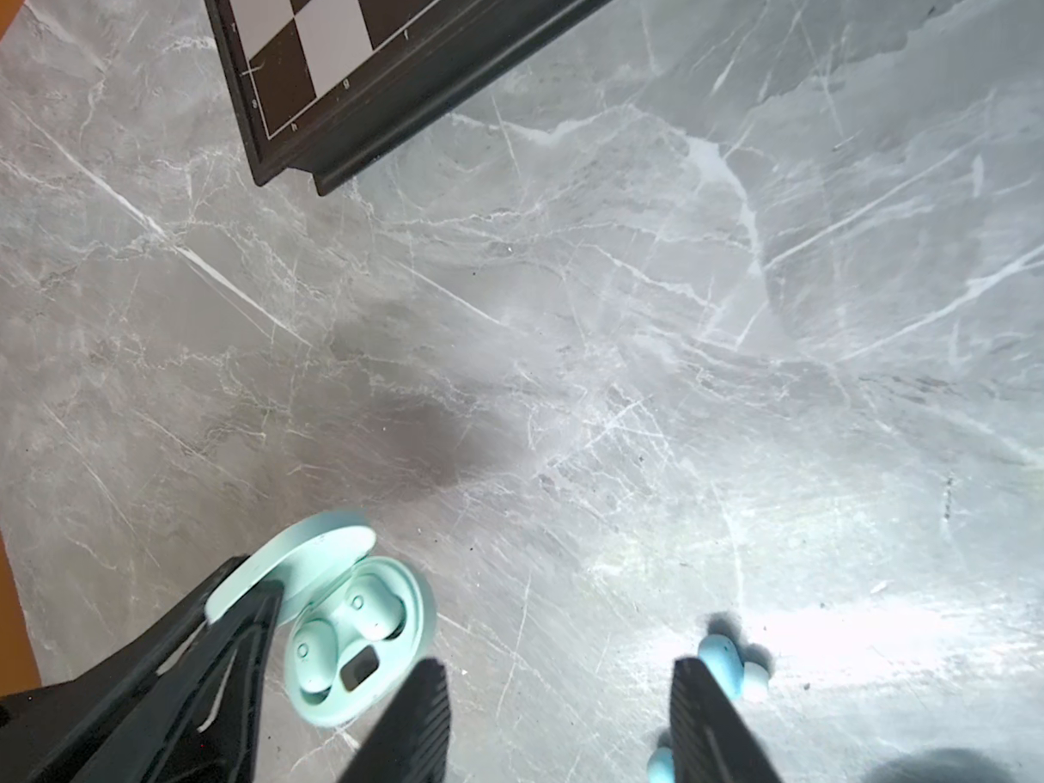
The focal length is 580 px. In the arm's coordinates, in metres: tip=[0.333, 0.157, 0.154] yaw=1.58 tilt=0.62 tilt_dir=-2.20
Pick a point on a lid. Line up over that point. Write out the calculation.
Lid: at (311, 554)
Spot straight below the gripper: (740, 459)
Gap right in the picture ≈ -0.117 m
Gap up in the picture ≈ -0.021 m
Picture right, in the arm's axes = (cos(yaw), sin(yaw)) = (cos(1.58), sin(1.58)) = (-0.009, 1.000)
Picture up, in the arm's axes = (-sin(yaw), cos(yaw)) = (-1.000, -0.009)
Move = gap right × picture right + gap up × picture up = -0.117 × (-0.009, 1.000) + (-0.021) × (-1.000, -0.009) = (0.022, -0.117) m
New position = tip + move = (0.333, 0.157) + (0.022, -0.117) = (0.355, 0.040) m
Length of the move = √(0.022² + (-0.117)²) = 0.119 m
Already lined up (within 0.02 m)? 0.119 ≥ 0.02, so no
